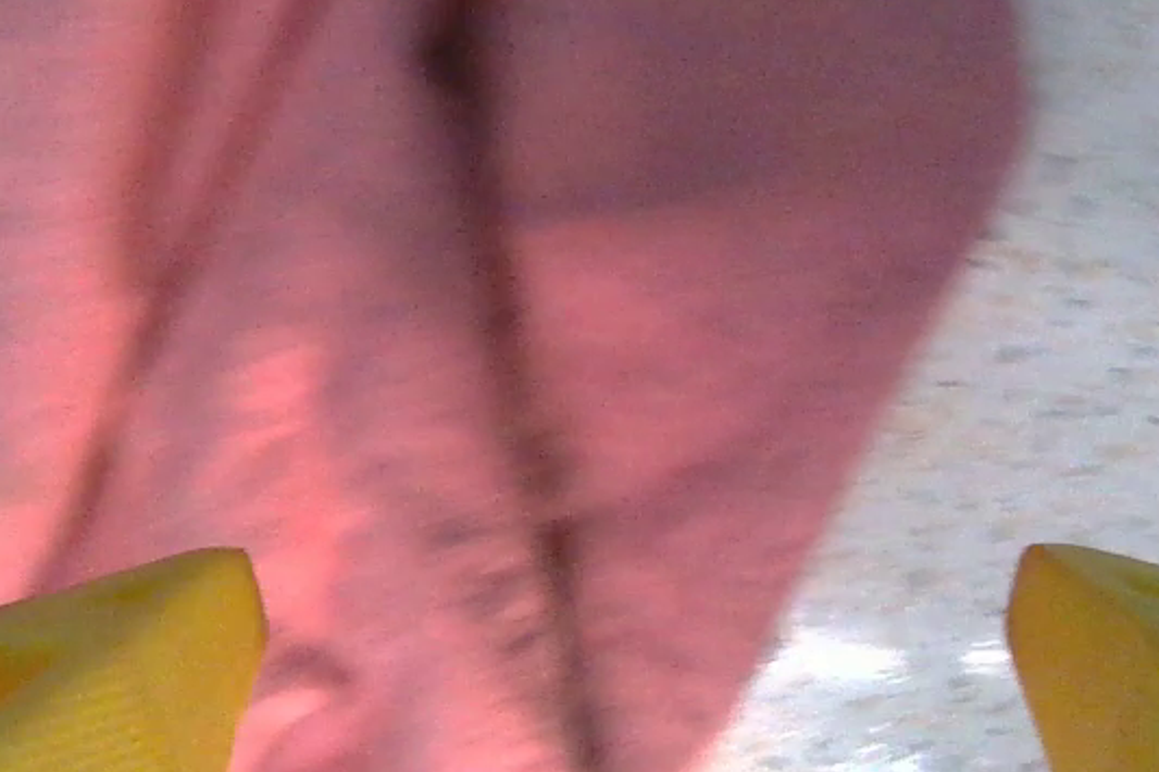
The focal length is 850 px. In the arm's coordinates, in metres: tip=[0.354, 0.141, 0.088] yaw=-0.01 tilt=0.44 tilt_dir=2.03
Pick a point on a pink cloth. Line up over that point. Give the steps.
Pink cloth: pixel (455, 203)
Where the gripper would land: (706, 438)
Offset right in the image ≈ -0.046 m
Offset up in the image ≈ 0.045 m
Image right, in the arm's axes = (cos(yaw), sin(yaw)) = (cos(-0.01), sin(-0.01)) = (1.000, -0.010)
Image up, in the arm's axes = (-sin(yaw), cos(yaw)) = (0.010, 1.000)
Move = offset right · image right + offset up · image up = -0.046 · (1.000, -0.010) + 0.045 · (0.010, 1.000) = (-0.046, 0.045) m
Target = tip + move = (0.354, 0.141) + (-0.046, 0.045) = (0.308, 0.186) m
Distance to move = √((-0.046)² + 0.045²) = 0.064 m
Lined up before moving (within 0.02 m)? 0.064 ≥ 0.02, so no
